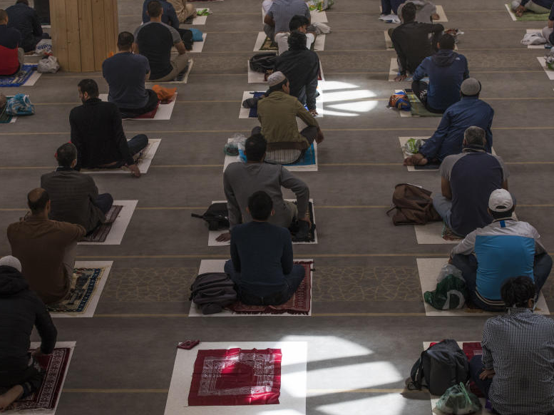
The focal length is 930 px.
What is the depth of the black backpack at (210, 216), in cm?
842.2
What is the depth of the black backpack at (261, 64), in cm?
1242.2
